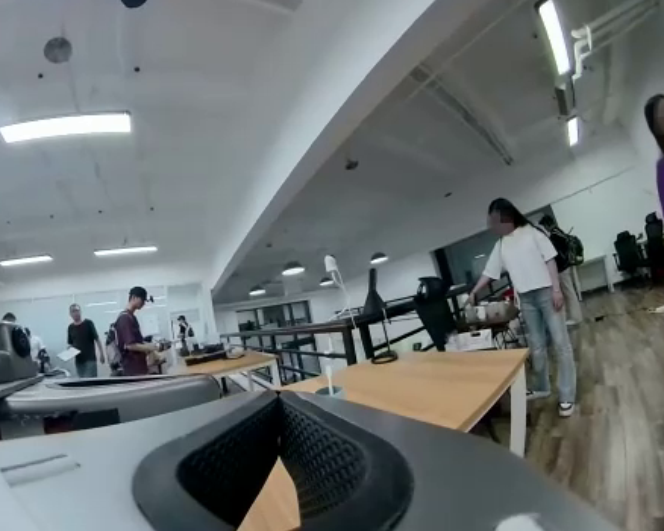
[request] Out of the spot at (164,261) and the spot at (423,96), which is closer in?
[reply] The spot at (423,96)
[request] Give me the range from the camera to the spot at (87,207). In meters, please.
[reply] 2.45 m
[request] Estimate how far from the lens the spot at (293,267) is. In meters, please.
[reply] 4.78 m
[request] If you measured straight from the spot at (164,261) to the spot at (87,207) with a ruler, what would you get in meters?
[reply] 1.99 m
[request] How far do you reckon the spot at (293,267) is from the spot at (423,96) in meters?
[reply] 3.72 m
